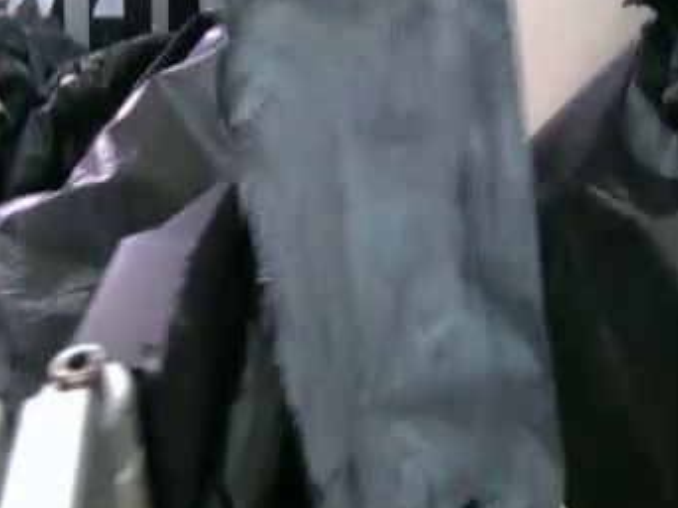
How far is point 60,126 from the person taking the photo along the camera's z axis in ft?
2.54

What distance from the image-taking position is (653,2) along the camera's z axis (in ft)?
1.04

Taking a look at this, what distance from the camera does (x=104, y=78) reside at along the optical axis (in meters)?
0.79

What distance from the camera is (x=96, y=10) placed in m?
1.17

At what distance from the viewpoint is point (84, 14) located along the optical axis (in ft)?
3.81
